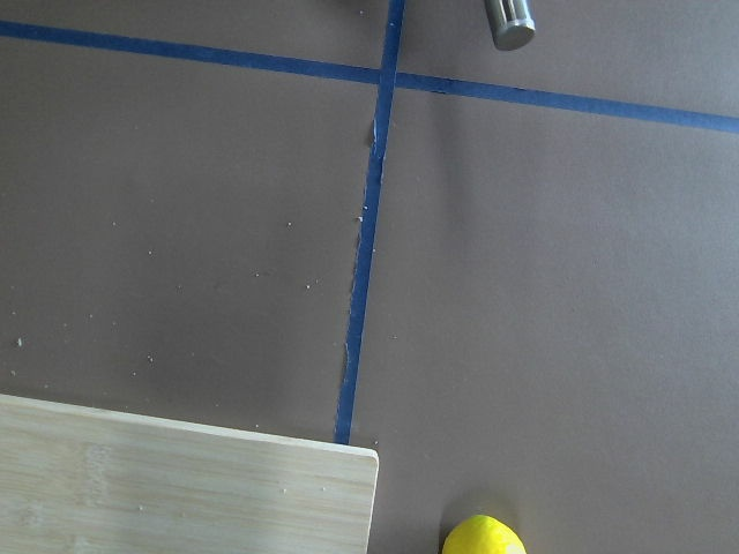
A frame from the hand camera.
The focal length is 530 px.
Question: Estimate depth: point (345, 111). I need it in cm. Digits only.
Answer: 35.3

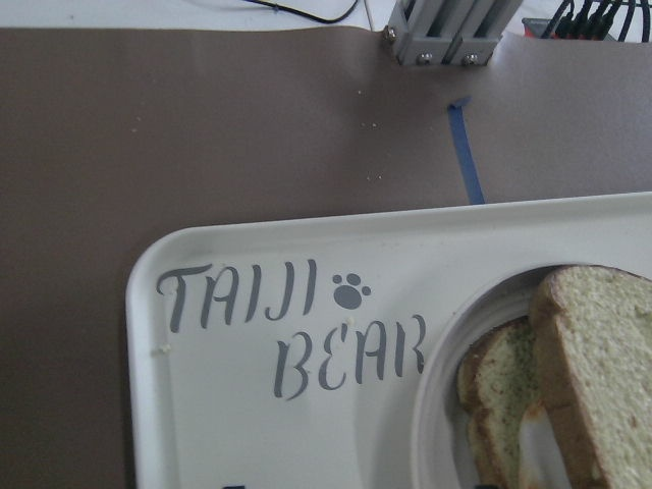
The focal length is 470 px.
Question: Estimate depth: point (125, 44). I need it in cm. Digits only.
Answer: 28.1

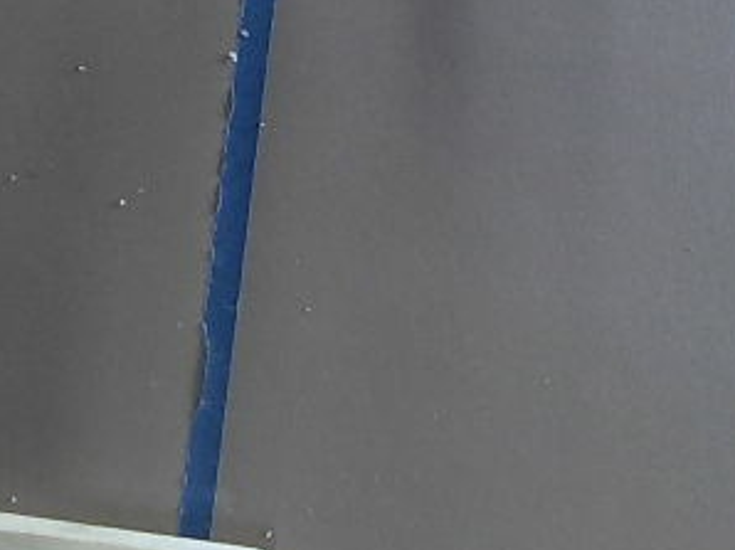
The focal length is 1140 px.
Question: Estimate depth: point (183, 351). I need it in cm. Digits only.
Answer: 34.8

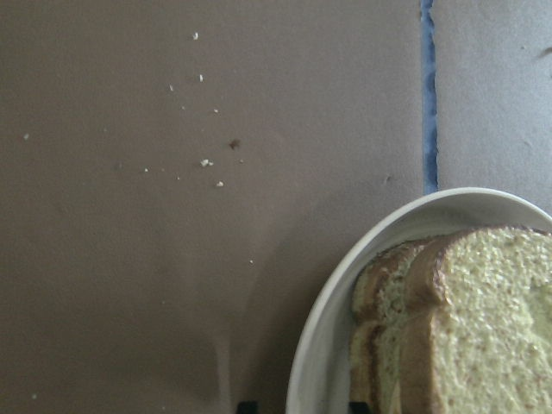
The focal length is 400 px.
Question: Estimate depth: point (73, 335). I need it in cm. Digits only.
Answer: 15.1

